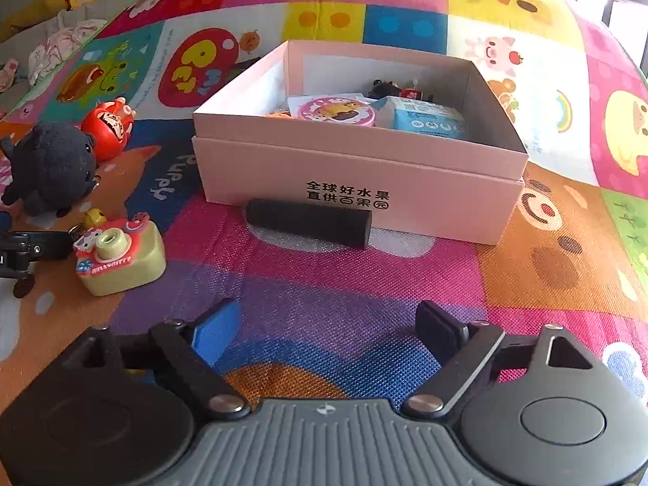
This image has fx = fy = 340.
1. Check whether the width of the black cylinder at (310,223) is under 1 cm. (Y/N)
N
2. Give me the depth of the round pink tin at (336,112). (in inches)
~9.2 in
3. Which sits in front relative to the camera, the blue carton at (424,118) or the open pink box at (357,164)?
the open pink box
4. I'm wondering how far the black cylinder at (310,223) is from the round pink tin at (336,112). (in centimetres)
~9.1 cm
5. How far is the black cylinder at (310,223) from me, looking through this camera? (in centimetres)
~19.2 cm
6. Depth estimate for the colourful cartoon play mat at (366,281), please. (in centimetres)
~17.7 cm
